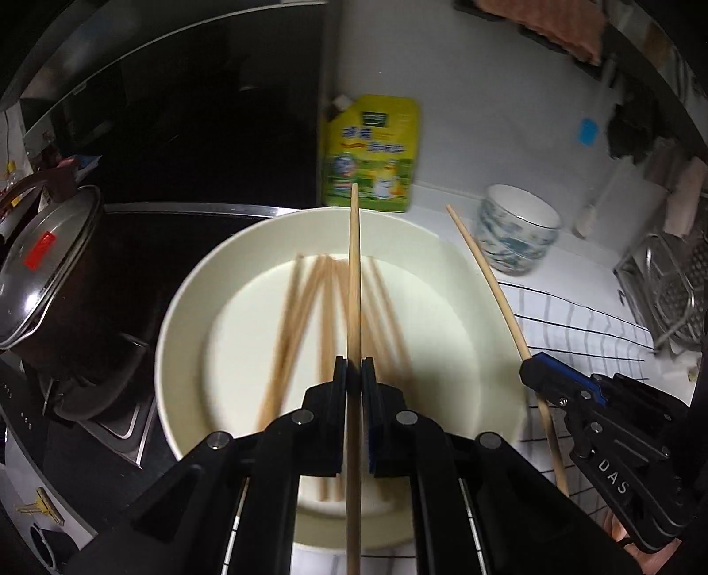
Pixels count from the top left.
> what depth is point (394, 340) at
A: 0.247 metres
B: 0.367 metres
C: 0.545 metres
A
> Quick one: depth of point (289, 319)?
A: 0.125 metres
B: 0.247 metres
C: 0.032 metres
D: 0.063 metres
B
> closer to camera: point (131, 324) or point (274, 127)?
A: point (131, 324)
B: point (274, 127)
A
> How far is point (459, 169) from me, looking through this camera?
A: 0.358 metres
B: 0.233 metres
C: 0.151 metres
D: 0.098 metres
A
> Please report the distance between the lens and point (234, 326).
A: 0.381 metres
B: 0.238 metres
B
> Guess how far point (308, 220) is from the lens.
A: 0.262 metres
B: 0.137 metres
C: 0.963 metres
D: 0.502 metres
A
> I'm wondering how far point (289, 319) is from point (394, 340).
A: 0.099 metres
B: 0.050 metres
A
